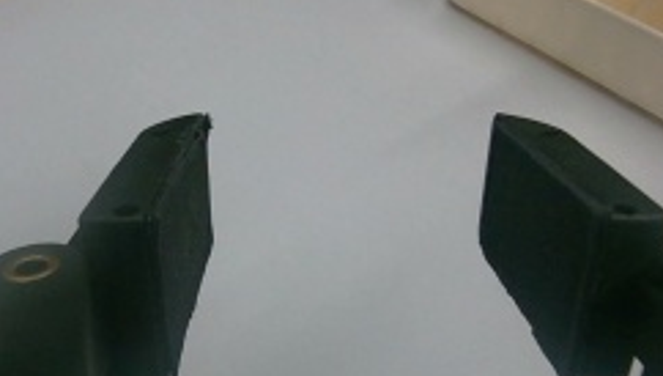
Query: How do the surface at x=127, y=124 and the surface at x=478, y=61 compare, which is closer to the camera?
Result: Of the surface at x=127, y=124 and the surface at x=478, y=61, the camera is closer to the surface at x=127, y=124.
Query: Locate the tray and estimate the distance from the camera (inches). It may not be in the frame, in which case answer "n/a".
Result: x=606, y=48, 13 inches
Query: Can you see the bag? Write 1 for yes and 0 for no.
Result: 0
